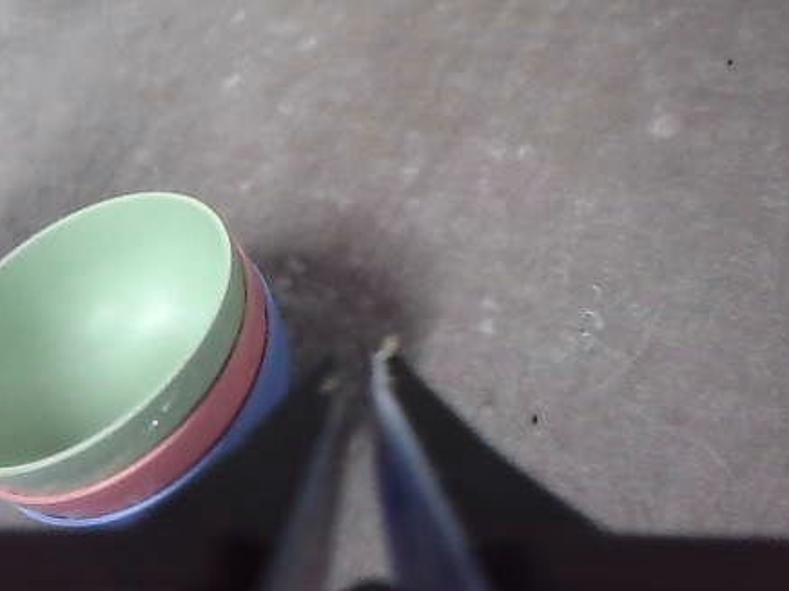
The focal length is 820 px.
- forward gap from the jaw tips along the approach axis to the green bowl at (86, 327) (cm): 26.7
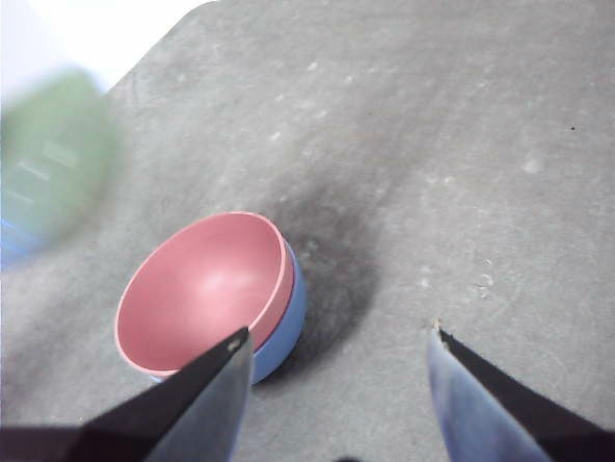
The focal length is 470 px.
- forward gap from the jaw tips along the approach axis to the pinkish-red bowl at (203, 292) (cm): 27.9
